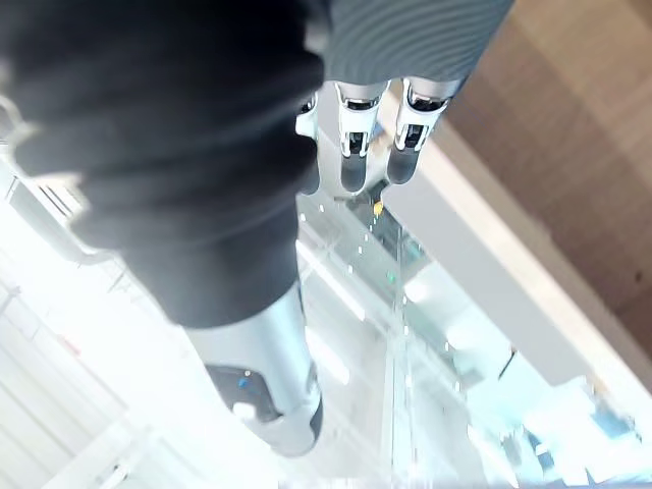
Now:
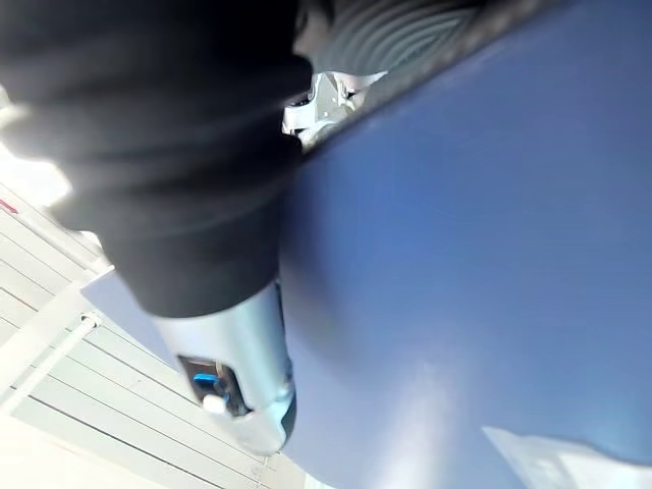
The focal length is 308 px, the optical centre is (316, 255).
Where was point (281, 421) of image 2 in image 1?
on the gripper
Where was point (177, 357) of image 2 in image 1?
on the gripper
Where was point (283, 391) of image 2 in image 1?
on the gripper
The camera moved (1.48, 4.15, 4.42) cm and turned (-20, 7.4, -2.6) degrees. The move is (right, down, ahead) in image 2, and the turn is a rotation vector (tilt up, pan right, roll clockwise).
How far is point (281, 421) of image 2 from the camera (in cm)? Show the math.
In image 1: it moves with the camera, so can't triangulate
Estimated depth ≈ 9.2 cm
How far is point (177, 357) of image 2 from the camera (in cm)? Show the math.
In image 1: it moves with the camera, so can't triangulate
Estimated depth ≈ 7.9 cm
